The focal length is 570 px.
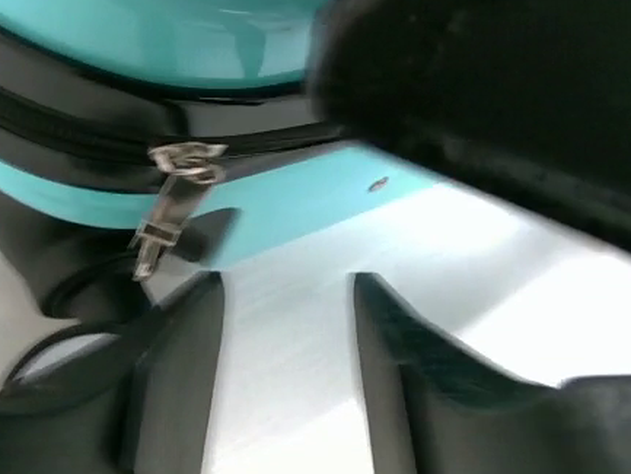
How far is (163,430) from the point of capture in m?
0.08

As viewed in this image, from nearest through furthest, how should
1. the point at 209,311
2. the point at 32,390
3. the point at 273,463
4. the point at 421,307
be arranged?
the point at 32,390
the point at 209,311
the point at 273,463
the point at 421,307

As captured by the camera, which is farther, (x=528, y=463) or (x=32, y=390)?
(x=32, y=390)

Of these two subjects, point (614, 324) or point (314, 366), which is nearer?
point (314, 366)

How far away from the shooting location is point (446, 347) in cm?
9.3

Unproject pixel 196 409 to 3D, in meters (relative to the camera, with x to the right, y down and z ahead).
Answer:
(-0.022, 0.031, 0.103)

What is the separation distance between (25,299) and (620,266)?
1.105 feet

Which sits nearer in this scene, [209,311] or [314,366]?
[209,311]

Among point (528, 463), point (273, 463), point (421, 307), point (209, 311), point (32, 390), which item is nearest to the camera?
point (528, 463)

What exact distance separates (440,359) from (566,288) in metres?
0.27

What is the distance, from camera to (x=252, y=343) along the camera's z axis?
0.23m

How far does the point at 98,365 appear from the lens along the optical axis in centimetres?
8.4

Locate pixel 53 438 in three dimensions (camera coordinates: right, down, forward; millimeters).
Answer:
(-22, 16, 46)

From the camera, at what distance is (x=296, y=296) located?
0.25m

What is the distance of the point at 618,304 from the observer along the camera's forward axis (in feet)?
1.11

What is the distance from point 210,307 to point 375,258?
0.563 ft

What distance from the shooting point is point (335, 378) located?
0.784 ft

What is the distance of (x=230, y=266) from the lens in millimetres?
246

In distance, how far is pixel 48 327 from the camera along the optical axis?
0.20 meters

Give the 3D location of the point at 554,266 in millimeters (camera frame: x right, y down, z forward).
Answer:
(139, 17, 334)

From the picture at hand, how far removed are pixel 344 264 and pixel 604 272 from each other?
18.1 cm

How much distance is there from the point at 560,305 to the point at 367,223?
122mm

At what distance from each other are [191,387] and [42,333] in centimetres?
13.1
